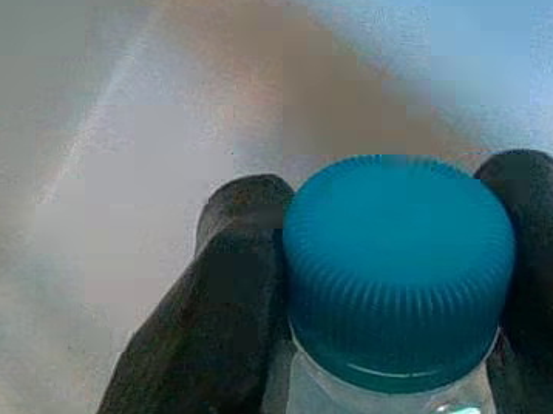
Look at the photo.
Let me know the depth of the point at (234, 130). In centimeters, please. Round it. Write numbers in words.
twenty-three centimetres
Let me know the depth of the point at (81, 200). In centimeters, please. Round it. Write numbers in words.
twenty-seven centimetres
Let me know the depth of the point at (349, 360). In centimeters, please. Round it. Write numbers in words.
eight centimetres
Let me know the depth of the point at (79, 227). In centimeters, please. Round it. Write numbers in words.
twenty-seven centimetres
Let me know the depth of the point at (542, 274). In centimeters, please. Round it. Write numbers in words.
seven centimetres
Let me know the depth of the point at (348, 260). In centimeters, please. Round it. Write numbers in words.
seven centimetres
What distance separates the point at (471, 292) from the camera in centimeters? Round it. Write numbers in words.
seven centimetres
